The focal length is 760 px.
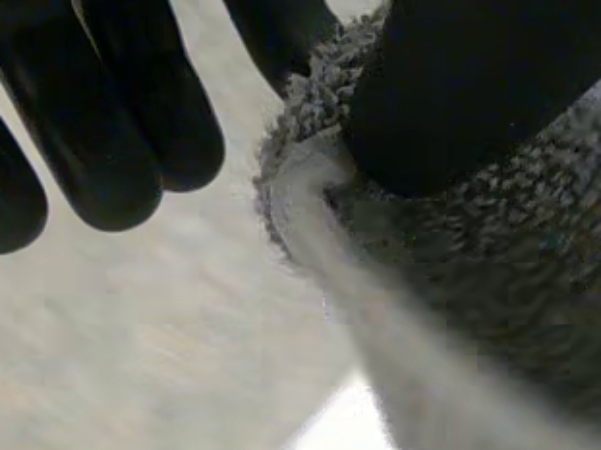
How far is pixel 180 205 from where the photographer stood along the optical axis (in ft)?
1.90

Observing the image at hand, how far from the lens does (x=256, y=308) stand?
0.60 metres

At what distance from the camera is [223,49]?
59.5 centimetres

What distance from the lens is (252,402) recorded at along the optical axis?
1.942 ft

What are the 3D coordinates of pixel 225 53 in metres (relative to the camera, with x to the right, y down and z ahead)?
(-0.060, -0.135, 0.596)

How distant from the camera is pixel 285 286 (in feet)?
1.98

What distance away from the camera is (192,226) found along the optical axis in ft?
1.91

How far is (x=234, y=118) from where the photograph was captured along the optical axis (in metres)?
0.60

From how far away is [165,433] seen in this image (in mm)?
569

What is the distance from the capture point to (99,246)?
1.830 feet
